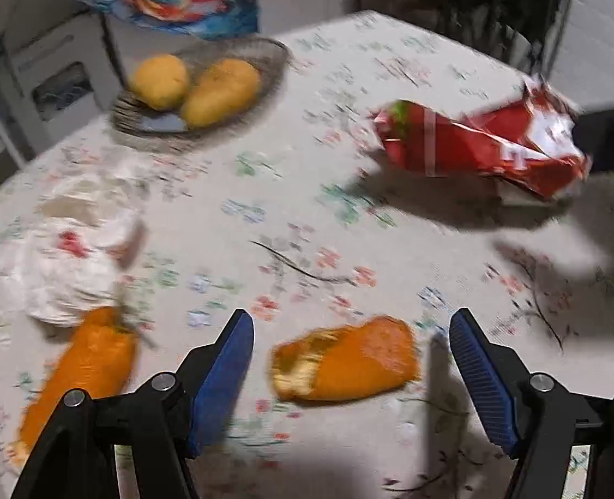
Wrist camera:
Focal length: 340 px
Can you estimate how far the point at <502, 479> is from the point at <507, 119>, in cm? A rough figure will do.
16 cm
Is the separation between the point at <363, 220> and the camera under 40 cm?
yes
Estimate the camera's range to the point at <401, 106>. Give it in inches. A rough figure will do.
5 in
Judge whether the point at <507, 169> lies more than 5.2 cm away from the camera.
yes
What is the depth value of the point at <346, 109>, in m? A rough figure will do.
0.22 m
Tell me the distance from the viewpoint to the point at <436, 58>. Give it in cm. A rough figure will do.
26 cm
